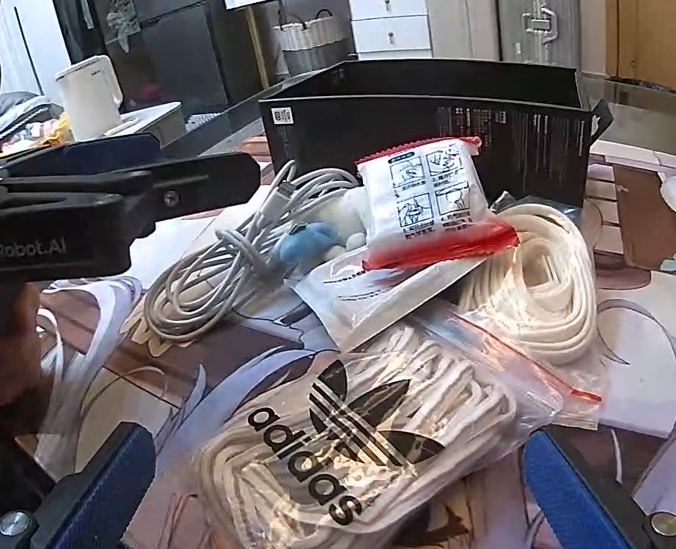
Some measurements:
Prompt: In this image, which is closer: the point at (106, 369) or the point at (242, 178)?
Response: the point at (242, 178)

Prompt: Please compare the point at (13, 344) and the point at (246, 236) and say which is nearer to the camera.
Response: the point at (13, 344)

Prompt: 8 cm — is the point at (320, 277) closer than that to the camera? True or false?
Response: false

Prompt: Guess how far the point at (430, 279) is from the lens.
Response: 17.1 cm

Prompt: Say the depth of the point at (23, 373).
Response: 15.1 cm

